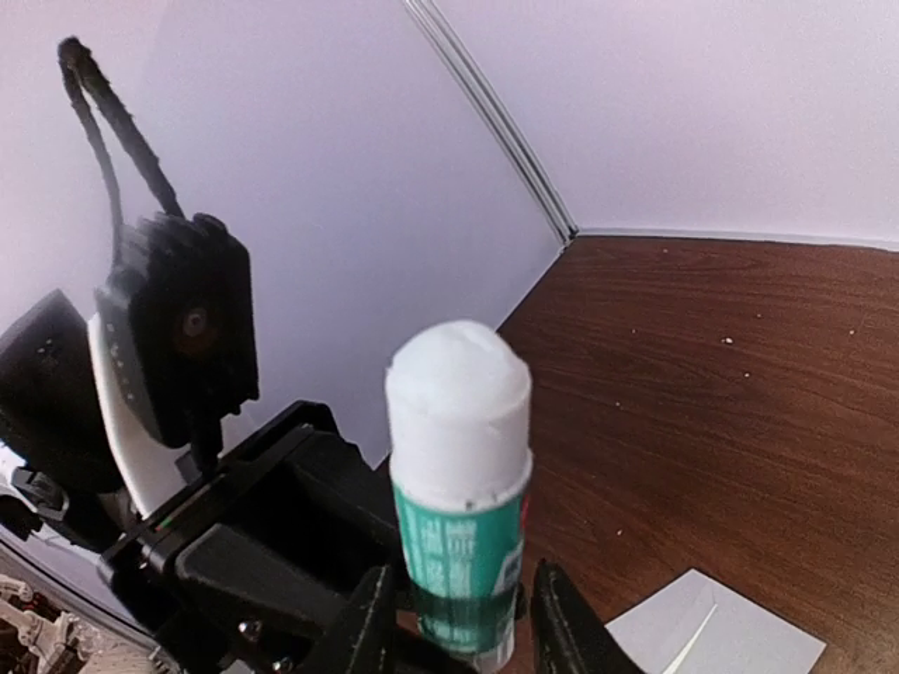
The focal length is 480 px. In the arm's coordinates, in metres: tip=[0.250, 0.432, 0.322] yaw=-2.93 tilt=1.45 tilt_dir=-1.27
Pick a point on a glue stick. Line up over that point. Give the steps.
Glue stick: pixel (457, 386)
Spot straight below the gripper: (463, 589)
Offset right in the picture ≈ 0.029 m
Offset up in the picture ≈ 0.003 m
Picture right, in the arm's axes = (cos(yaw), sin(yaw)) = (cos(-2.93), sin(-2.93)) = (-0.978, -0.210)
Picture up, in the arm's axes = (-sin(yaw), cos(yaw)) = (0.210, -0.978)
Move = offset right × picture right + offset up × picture up = 0.029 × (-0.978, -0.210) + 0.003 × (0.210, -0.978) = (-0.028, -0.009) m
New position = tip + move = (0.250, 0.432) + (-0.028, -0.009) = (0.222, 0.423) m
Length of the move = √((-0.028)² + (-0.009)²) = 0.029 m
Lined up to begin with (within 0.02 m)? 0.029 ≥ 0.02, so no
